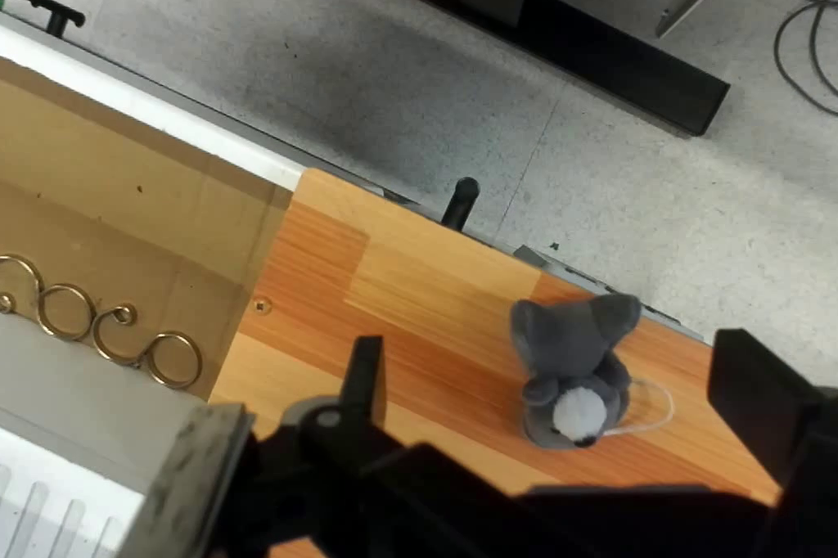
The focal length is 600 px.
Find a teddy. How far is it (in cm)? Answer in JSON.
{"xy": [568, 335], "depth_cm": 21.1}
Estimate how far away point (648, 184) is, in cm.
81.3
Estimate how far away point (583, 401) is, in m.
0.203
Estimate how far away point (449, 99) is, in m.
0.817
